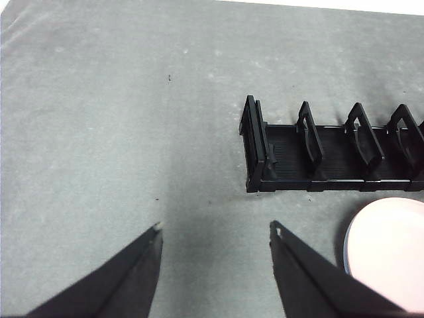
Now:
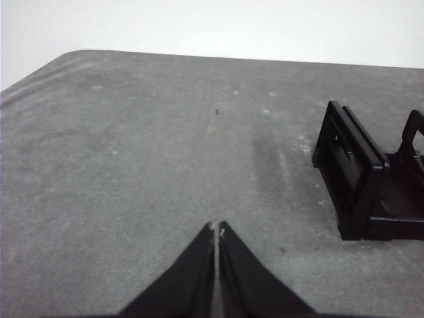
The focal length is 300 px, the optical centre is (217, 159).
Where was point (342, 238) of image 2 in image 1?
[247, 191]
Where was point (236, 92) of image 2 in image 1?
[186, 51]
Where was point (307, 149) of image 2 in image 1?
[237, 117]
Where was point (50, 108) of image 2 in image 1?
[24, 80]
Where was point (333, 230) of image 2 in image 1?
[242, 186]
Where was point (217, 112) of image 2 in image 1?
[170, 79]
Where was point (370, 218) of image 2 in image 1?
[262, 181]
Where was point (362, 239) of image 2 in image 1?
[258, 191]
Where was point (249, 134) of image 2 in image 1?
[195, 103]
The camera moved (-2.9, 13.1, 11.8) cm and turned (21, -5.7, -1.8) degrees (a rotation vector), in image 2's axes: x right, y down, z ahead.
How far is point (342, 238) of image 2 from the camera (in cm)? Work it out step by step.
In image 1: (247, 191)
Lens distortion: small
With the camera's turn undone = (247, 191) rotated by (-21, 5.7, 1.8) degrees = (280, 316)
Parallax in y = 316 - 238 = 78 px
Pixels from centre = 316 - 159 = 157 px
Depth = (focal length * move down - pixels from centre * move ahead) / parallax = (300 * 13.1 - 157 * 11.8) / 78 = (3930 - 1852.6) / 78 = 2077.4 / 78 = 26.6 cm
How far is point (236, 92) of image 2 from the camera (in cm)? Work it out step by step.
In image 1: (186, 51)
Lens distortion: small
With the camera's turn undone = (186, 51) rotated by (-21, 5.7, 1.8) degrees = (219, 165)
Parallax in y = 165 - 92 = 73 px
Pixels from centre = 165 - 159 = 6 px
Depth = (focal length * move down - pixels from centre * move ahead) / parallax = (300 * 13.1 - 6 * 11.8) / 73 = (3930 - 70.8) / 73 = 3859.2 / 73 = 52.9 cm
